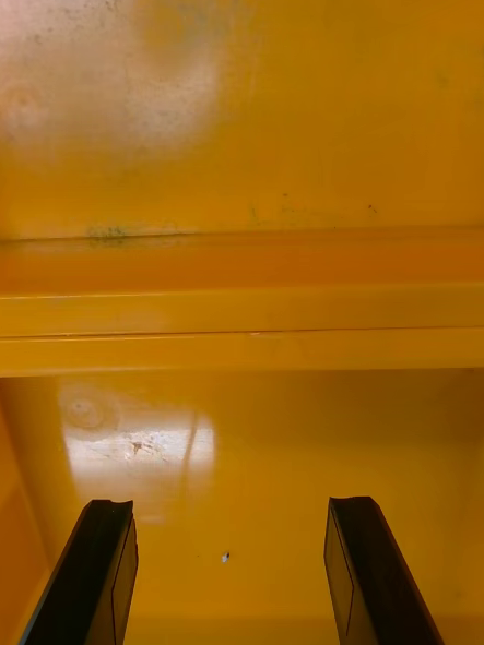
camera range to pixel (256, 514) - 25.9 centimeters.
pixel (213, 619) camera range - 29.8 centimeters.
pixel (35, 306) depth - 13.9 centimeters.
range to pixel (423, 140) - 17.7 centimeters.
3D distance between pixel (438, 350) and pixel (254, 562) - 20.4 centimeters.
